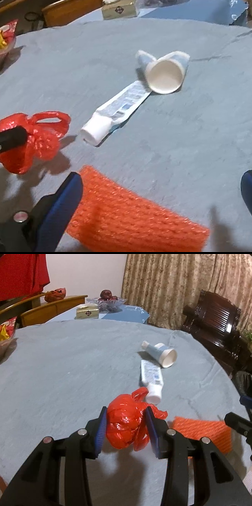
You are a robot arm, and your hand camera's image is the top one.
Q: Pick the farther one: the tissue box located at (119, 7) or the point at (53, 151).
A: Probably the tissue box located at (119, 7).
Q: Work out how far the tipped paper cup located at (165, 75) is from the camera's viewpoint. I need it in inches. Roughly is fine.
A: Close to 11 in.
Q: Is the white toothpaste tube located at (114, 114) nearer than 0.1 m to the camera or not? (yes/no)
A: no
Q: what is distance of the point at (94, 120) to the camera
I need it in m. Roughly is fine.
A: It's 0.25 m away.
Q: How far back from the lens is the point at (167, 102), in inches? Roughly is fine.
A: It's 11 in away.
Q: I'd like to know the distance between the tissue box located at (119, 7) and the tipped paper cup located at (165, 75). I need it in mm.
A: Just about 469 mm.
